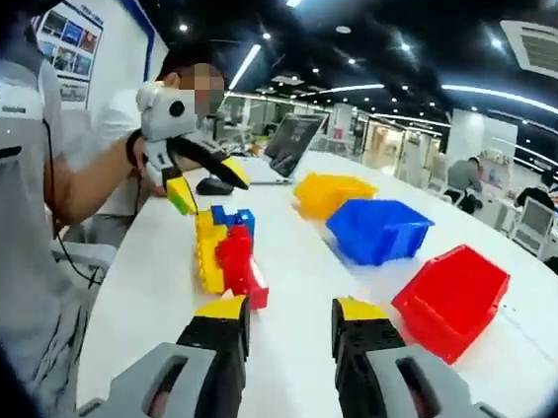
Tell me how far into the scene the shiny white table seen at (295, 288) sits, measured from the camera. Answer: 0.26 m
I'd like the distance from the camera to the spot at (369, 104). Answer: 4.54 m
how about the spot at (189, 333), is it farther than 0.04 m from the camera
(yes/no) Answer: yes
